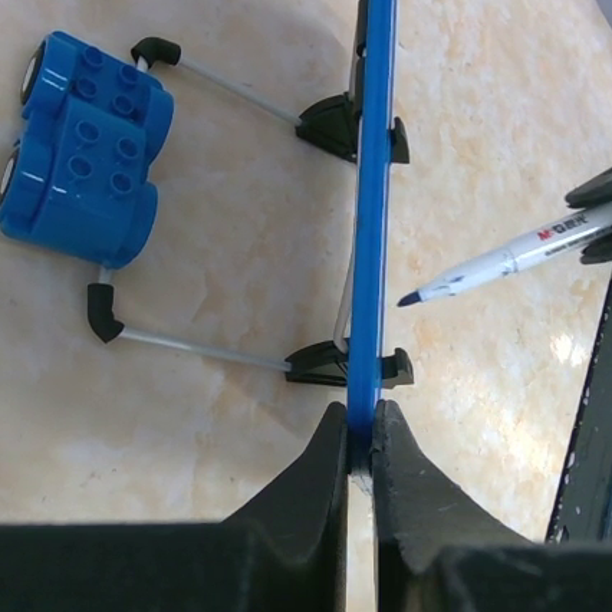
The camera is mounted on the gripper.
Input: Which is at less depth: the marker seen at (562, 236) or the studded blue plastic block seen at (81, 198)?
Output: the marker
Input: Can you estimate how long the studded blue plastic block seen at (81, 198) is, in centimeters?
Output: roughly 8.4 cm
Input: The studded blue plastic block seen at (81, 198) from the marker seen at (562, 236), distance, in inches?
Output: roughly 6.9 in
